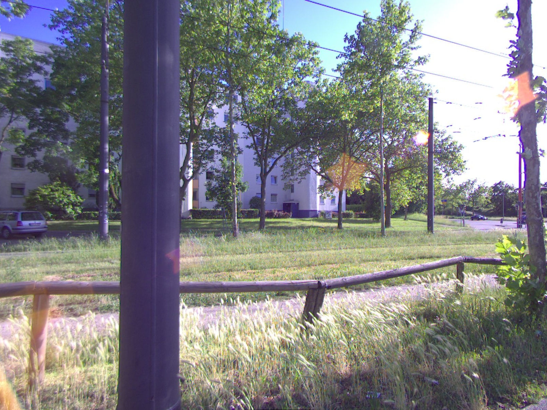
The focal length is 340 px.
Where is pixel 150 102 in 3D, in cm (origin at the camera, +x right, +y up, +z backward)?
(-67, 53, -185)

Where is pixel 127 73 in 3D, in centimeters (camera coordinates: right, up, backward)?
(-79, 68, -185)

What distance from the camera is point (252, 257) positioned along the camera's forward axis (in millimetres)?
8799

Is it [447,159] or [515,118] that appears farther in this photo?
[447,159]

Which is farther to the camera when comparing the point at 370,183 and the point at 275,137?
the point at 370,183

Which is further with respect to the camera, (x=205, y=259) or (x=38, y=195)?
(x=38, y=195)

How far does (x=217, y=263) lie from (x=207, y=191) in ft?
101

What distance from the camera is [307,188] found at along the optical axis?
51518 mm

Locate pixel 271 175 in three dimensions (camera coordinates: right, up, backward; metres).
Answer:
(-0.23, 4.54, -54.95)

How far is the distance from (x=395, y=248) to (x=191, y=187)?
38.7 m

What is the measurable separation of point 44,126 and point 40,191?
9.66m

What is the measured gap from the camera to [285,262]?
8667 mm

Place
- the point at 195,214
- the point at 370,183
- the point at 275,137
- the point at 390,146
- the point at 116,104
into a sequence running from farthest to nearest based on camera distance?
the point at 370,183
the point at 195,214
the point at 390,146
the point at 275,137
the point at 116,104

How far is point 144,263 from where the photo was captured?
7.71 m

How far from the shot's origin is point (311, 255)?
9.75 meters

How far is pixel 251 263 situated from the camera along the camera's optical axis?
839 centimetres

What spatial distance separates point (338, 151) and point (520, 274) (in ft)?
108

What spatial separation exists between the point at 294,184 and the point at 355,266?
45368mm

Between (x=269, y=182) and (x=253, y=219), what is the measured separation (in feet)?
56.0

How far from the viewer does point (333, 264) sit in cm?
846

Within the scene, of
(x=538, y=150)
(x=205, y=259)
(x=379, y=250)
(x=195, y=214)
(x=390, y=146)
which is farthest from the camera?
(x=195, y=214)

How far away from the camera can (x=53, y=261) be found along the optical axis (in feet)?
28.5

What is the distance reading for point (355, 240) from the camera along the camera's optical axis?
47.7ft
